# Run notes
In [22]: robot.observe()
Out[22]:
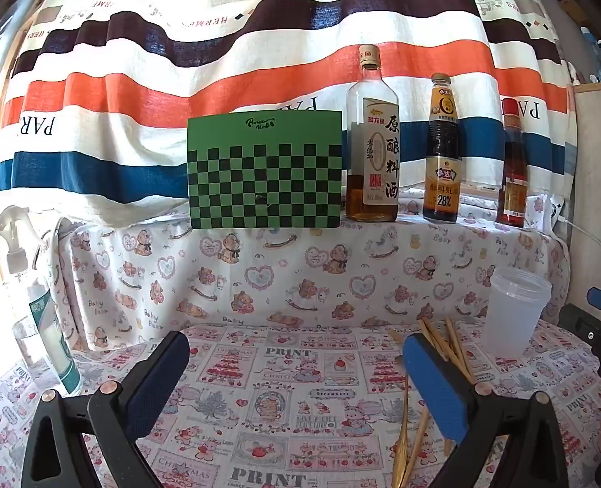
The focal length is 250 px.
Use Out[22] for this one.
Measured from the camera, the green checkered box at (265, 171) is 26 cm away.
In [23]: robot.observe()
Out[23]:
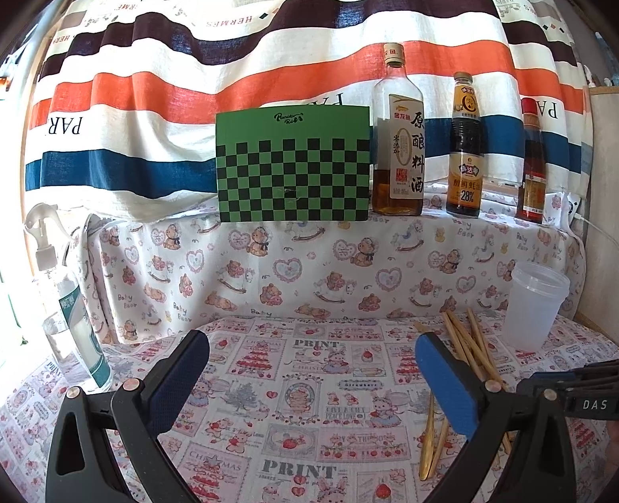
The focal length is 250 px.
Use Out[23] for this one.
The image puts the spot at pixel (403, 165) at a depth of 28 cm.
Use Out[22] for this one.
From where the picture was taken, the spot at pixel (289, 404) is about 20 cm away.
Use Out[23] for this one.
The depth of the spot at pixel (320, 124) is 24 cm.
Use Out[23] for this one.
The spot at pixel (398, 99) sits 25 cm from the camera.
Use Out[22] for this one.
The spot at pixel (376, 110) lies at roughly 28 cm from the camera.
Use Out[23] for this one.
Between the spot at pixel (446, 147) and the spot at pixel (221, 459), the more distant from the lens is the spot at pixel (446, 147).
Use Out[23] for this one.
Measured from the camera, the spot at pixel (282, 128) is 24 cm away.
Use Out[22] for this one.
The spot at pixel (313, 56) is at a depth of 33 cm.
